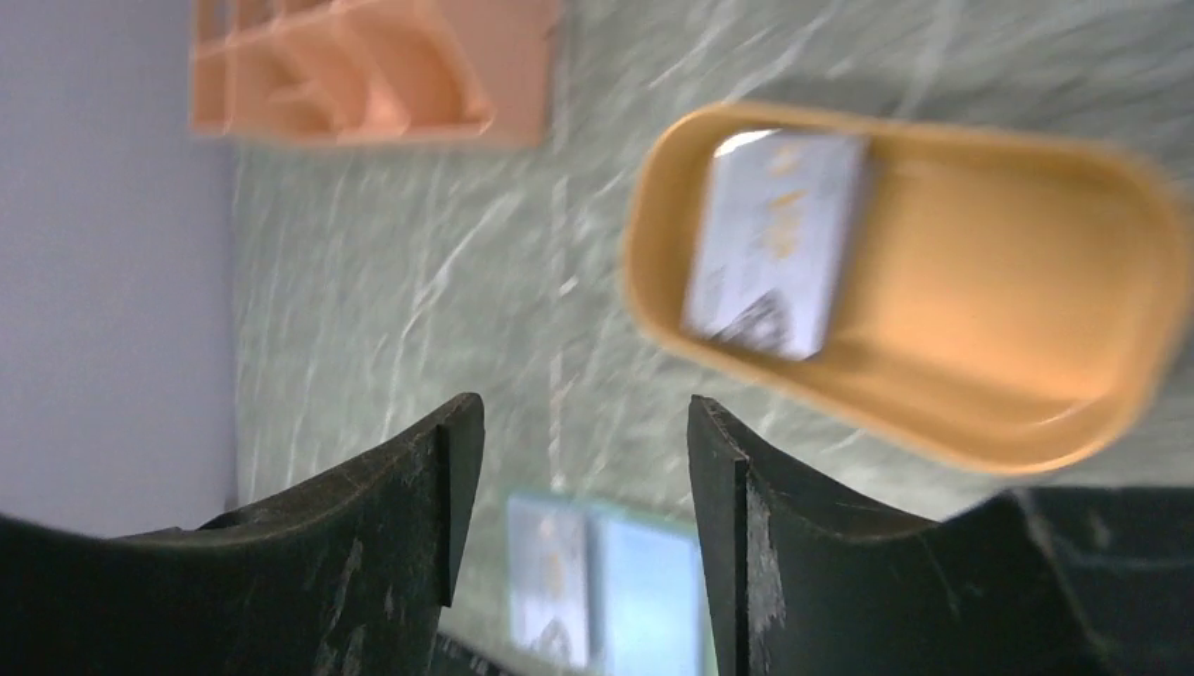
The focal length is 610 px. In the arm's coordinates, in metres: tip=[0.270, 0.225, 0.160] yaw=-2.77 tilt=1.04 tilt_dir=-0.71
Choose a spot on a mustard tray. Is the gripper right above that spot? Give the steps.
Mustard tray: pixel (986, 409)
Going straight down, the gripper lands at: (797, 379)
Error right in the picture ≈ 0.064 m
Error up in the picture ≈ -0.009 m
Picture right, in the arm's axes = (cos(yaw), sin(yaw)) = (cos(-2.77), sin(-2.77)) = (-0.932, -0.363)
Picture up, in the arm's axes = (-sin(yaw), cos(yaw)) = (0.363, -0.932)
Move = error right · picture right + error up · picture up = 0.064 · (-0.932, -0.363) + (-0.009) · (0.363, -0.932) = (-0.063, -0.015) m
Target = tip + move = (0.270, 0.225) + (-0.063, -0.015) = (0.207, 0.210) m
Distance to move = √((-0.063)² + (-0.015)²) = 0.065 m
Lined up (within 0.02 m)? 0.065 ≥ 0.02, so no
